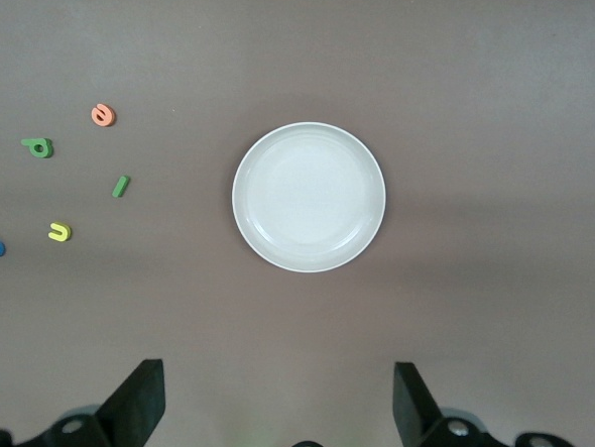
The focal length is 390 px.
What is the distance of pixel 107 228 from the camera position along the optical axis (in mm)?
544

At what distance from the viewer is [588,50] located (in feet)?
1.541

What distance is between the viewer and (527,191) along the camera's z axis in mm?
517

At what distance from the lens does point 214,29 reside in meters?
0.473

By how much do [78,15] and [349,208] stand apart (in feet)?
1.332

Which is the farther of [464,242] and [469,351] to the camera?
[469,351]

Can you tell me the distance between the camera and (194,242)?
0.547 metres

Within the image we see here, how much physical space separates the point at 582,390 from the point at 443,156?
0.445m

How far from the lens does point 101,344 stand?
0.593 metres

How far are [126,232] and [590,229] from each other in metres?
0.646

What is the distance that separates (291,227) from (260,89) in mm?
183

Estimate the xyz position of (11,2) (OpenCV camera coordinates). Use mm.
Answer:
(-337, -260, 471)

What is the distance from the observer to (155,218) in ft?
1.767

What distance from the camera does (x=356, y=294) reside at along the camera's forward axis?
0.561 m

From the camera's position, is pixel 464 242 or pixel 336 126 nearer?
pixel 336 126

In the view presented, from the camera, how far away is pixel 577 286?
55.1cm

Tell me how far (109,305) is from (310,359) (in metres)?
0.308

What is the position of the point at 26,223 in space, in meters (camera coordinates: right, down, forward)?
(-0.373, 0.000, 0.544)

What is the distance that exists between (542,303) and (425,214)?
0.751ft

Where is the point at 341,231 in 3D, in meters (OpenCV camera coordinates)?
(0.060, 0.011, 0.533)

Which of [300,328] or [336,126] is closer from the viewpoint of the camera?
[336,126]
